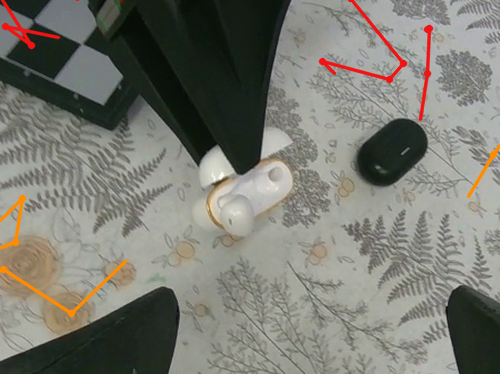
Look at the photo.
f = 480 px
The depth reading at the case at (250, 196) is 23.4 centimeters.
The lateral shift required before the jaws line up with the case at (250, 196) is 3.0 centimeters left.
